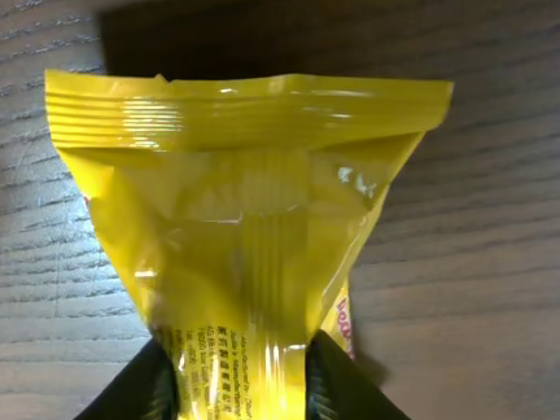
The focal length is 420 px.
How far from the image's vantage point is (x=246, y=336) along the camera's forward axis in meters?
0.081

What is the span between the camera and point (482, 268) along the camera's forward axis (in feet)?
0.367

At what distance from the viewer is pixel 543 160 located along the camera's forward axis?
0.097 meters

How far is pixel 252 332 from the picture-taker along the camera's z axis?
8.1cm

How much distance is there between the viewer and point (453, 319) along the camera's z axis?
121 millimetres

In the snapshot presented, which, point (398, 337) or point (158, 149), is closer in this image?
point (158, 149)

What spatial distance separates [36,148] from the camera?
90 mm

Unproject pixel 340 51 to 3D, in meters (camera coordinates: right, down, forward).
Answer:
(0.011, -0.031, 0.083)

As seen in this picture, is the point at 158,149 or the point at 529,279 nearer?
the point at 158,149

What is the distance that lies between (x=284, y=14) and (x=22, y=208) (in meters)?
0.076

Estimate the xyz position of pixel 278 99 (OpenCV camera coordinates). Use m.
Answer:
(-0.001, -0.020, 0.075)

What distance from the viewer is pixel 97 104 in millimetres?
73

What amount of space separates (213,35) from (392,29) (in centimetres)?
3.4

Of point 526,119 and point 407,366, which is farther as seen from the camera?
point 407,366

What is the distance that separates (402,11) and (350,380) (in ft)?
0.220

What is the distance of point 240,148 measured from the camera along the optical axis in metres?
0.077

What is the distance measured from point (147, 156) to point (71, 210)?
0.117ft

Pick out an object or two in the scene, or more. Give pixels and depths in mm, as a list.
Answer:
- yellow packet [245,236]: 78 mm
